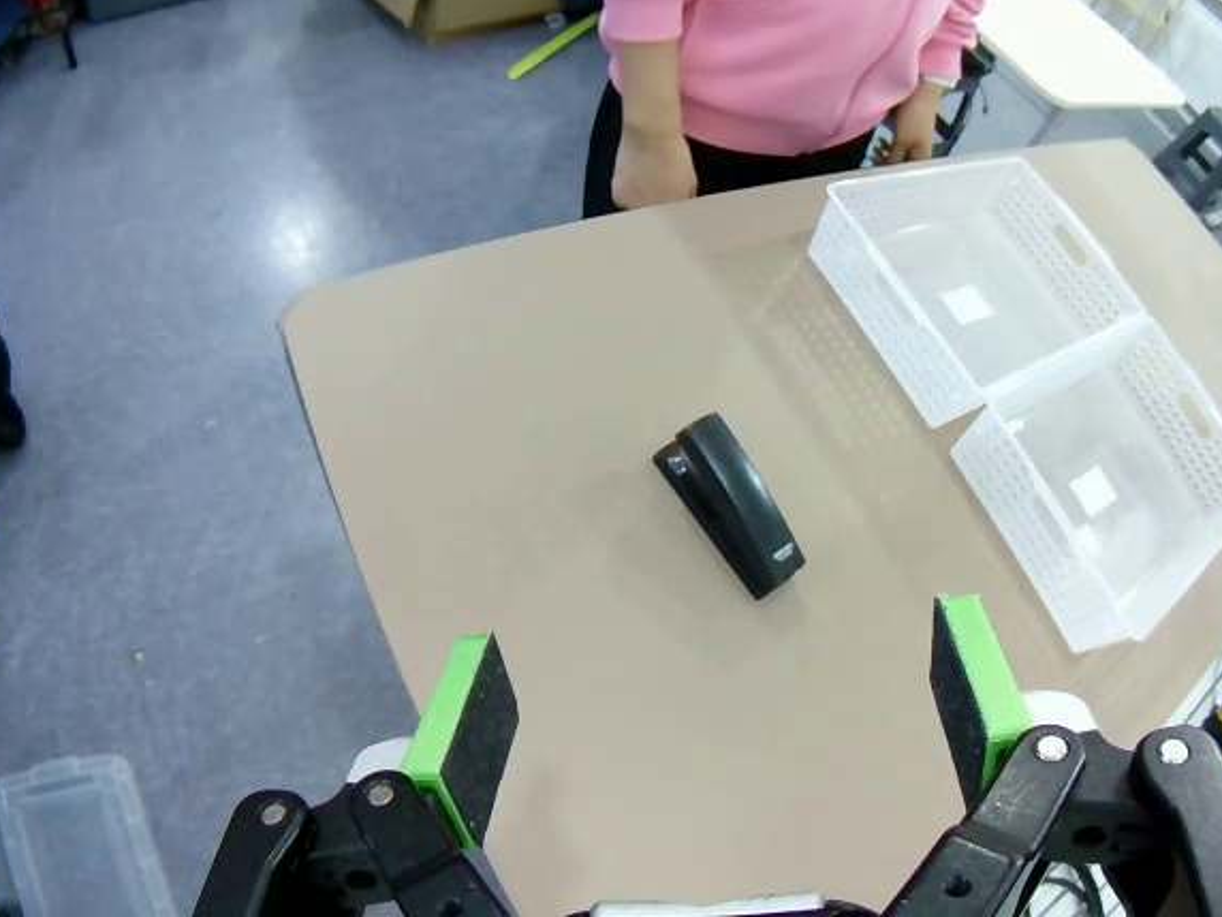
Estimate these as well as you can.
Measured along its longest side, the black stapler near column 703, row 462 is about 11.1 cm.
